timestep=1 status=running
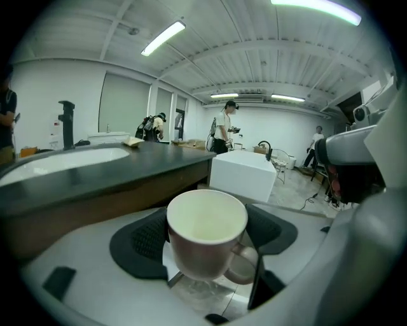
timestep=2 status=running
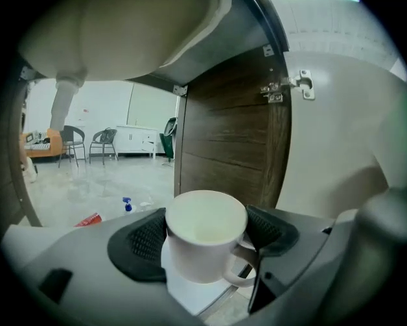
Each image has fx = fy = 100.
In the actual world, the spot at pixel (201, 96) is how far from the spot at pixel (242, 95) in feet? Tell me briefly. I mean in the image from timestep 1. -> Close to 7 ft.
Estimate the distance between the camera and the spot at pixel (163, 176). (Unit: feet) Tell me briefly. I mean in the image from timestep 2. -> The camera is 4 ft from the spot at pixel (163, 176).
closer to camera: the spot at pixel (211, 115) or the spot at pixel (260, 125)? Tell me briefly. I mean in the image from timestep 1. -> The spot at pixel (260, 125) is nearer the lens.
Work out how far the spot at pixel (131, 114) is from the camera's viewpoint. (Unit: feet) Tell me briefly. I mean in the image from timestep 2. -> The spot at pixel (131, 114) sits about 7 ft away.
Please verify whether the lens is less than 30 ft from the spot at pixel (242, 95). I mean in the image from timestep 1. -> Yes
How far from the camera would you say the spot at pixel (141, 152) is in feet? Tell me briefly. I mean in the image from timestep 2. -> It's about 7 ft away.
